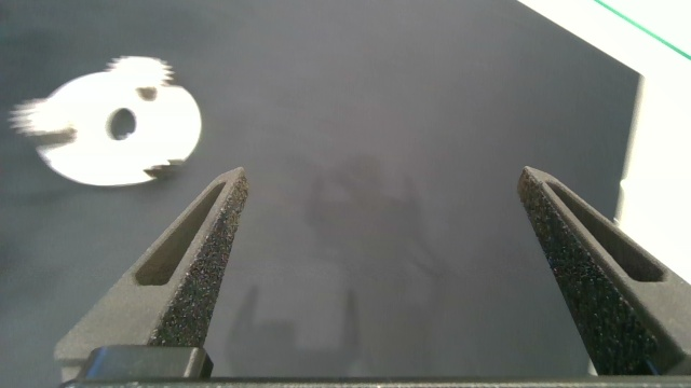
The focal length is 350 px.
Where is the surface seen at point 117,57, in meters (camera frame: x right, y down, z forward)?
(-0.279, -0.164, 0.415)

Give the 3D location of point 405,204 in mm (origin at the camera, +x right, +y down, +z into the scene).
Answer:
(67, 12, 427)

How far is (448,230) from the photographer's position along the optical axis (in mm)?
427

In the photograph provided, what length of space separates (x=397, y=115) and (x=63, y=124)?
38.3 centimetres

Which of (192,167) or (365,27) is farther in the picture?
(365,27)

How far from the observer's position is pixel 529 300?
16.49 inches

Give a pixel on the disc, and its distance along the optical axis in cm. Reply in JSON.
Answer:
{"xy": [162, 129], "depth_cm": 39.2}

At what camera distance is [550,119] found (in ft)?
1.685

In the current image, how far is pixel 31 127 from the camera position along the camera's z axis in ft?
1.217

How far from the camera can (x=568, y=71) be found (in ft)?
1.811

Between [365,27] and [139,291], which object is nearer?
[139,291]

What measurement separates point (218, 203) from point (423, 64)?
0.464 m

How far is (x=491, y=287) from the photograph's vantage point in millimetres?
415

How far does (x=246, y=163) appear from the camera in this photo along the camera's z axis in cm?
40.5

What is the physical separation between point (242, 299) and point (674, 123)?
0.699 m

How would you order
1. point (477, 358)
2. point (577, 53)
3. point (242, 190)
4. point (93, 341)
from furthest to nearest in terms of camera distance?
point (577, 53), point (477, 358), point (242, 190), point (93, 341)

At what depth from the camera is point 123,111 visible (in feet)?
1.295

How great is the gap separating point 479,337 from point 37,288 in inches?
17.81
